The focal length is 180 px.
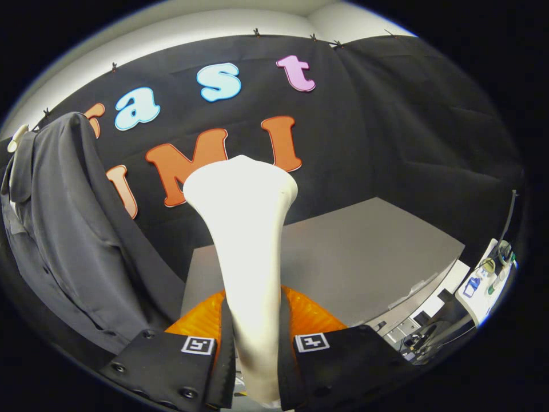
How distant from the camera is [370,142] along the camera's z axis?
3.191 ft

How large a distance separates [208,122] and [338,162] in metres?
0.77

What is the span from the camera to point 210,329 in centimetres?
7.4

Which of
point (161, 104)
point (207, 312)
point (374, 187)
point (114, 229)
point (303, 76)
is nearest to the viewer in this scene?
point (207, 312)

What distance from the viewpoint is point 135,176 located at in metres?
0.65

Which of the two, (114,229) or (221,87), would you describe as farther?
(221,87)

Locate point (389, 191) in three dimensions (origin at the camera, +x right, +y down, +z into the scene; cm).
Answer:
(72.5, -10.7, 99.0)

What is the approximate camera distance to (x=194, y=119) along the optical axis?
0.69m

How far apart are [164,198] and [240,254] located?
78.3 centimetres

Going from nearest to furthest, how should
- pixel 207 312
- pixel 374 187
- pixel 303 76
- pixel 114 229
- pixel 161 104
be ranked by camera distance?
pixel 207 312 → pixel 114 229 → pixel 161 104 → pixel 303 76 → pixel 374 187

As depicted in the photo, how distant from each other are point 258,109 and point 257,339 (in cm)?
95.5

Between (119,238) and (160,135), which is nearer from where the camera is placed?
(119,238)

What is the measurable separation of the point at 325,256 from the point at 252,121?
0.77m

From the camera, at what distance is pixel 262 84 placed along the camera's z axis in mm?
749

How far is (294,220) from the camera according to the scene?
3.471 feet

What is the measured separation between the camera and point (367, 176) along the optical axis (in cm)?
113.0

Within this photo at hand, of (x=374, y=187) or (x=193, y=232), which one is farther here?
(x=374, y=187)

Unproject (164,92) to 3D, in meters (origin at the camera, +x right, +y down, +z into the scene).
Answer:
(-0.493, -0.627, 0.582)

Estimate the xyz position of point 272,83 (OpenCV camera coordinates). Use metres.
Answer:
(0.012, -0.742, 0.765)

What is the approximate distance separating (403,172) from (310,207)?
62.4 centimetres

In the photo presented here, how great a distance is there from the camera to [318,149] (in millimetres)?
970

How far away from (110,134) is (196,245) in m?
0.80

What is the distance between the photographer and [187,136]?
698 millimetres
